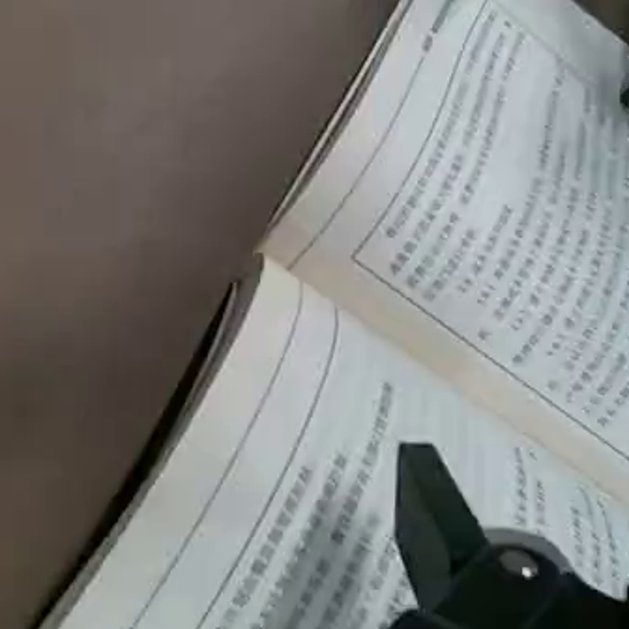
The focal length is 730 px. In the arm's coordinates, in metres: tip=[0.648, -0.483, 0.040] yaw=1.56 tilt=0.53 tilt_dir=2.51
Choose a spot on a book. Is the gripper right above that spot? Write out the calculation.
Book: pixel (532, 281)
Going straight down, the gripper lands at: (184, 452)
Error right in the image ≈ 0.112 m
Error up in the image ≈ 0.049 m
Image right, in the arm's axes = (cos(yaw), sin(yaw)) = (cos(1.56), sin(1.56)) = (0.011, 1.000)
Image up, in the arm's axes = (-sin(yaw), cos(yaw)) = (-1.000, 0.011)
Move = error right * image right + error up * image up = 0.112 * (0.011, 1.000) + 0.049 * (-1.000, 0.011) = (-0.048, 0.113) m
Goal = tip + move = (0.648, -0.483) + (-0.048, 0.113) = (0.600, -0.370) m
Length of the move = sqrt((-0.048)^2 + 0.113^2) = 0.123 m
Lined up (within 0.02 m)? 0.123 >= 0.02, so no
